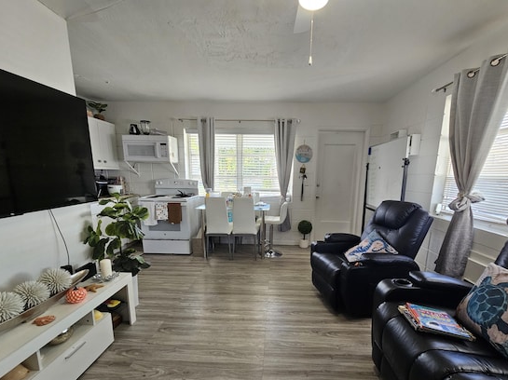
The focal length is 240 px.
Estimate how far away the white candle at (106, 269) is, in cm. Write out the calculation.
Edge pixels: (105, 258), (105, 277)
True size ≈ 15.5 cm
Apparent size = 277 - 258 = 19 px
Distance from the camera = focal length * true size / apparent size = 240 * 15.5 / 19 = 195.8 cm
